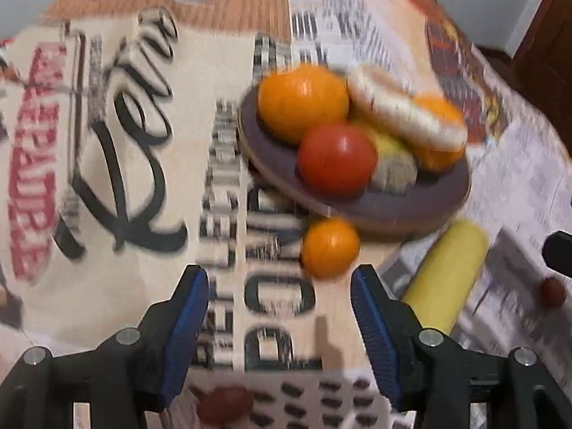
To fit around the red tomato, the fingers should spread 47 millimetres.
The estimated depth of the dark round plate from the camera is 231 millimetres.
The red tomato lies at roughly 193 millimetres from the camera.
